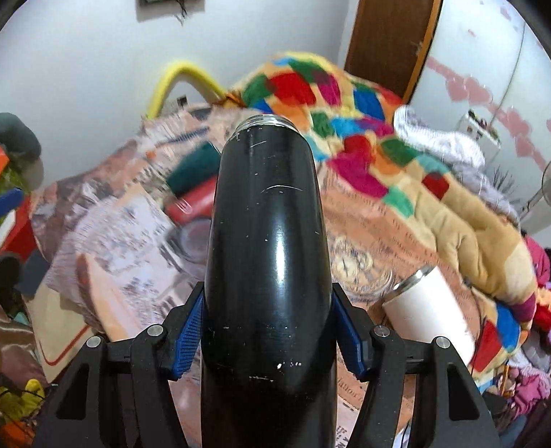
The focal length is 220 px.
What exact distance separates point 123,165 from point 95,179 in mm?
87

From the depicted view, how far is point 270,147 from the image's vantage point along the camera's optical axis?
0.347 ft

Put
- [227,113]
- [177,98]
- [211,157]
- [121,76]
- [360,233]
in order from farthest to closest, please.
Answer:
[177,98] → [121,76] → [227,113] → [360,233] → [211,157]

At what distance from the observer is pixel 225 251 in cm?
8.4

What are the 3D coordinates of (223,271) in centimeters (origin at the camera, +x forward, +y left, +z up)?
(8.1, 2.0, -1.8)

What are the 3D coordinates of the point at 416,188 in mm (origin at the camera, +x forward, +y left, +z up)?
(512, -385, 98)

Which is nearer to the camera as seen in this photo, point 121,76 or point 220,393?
point 220,393

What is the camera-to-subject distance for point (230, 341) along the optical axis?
0.069m

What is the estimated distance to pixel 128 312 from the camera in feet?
0.744

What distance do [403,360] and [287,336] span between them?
0.129 ft

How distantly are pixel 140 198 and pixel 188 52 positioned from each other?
117.0 centimetres

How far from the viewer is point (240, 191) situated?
9.5cm

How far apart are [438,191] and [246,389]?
675mm

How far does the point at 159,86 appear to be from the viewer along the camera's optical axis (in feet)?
3.127

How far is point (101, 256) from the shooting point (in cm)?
26.7

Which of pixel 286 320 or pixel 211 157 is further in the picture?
pixel 211 157

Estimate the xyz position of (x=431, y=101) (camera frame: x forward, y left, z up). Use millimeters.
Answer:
(1297, -1311, 1028)

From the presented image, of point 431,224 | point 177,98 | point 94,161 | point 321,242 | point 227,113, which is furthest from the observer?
point 177,98

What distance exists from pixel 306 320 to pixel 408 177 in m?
0.623

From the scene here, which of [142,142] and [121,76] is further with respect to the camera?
[121,76]

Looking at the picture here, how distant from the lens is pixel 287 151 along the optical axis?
0.108m

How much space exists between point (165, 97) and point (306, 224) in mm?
1387

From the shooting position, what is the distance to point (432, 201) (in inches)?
18.94
